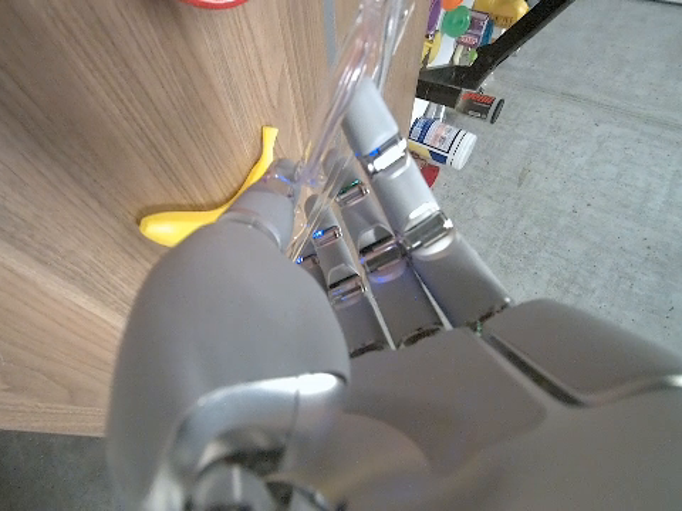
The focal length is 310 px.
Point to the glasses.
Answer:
[355,64]

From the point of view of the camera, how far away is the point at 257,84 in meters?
0.30

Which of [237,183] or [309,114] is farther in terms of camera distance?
[309,114]

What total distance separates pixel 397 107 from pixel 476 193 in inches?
31.06

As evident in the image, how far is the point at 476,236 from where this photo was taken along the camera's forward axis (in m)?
1.21

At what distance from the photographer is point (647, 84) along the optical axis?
1.53m

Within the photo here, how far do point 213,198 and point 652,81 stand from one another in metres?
1.95

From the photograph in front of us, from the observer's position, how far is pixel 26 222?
17.7 cm

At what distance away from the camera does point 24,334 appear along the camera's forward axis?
202 millimetres

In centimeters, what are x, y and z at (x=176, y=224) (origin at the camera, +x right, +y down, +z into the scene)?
(-14.2, -2.4, 25.5)

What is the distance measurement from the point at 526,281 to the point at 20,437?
5.736 feet

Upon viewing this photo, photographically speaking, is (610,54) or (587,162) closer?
(587,162)

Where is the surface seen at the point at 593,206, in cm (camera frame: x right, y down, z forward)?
(86.4, -15.2, 125.0)

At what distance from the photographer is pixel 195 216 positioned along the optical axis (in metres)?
0.28

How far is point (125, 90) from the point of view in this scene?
0.656ft

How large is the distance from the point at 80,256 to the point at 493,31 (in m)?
1.43

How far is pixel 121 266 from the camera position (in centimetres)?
25.0

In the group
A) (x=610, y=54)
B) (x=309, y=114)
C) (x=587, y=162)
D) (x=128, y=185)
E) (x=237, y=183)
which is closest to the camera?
(x=128, y=185)
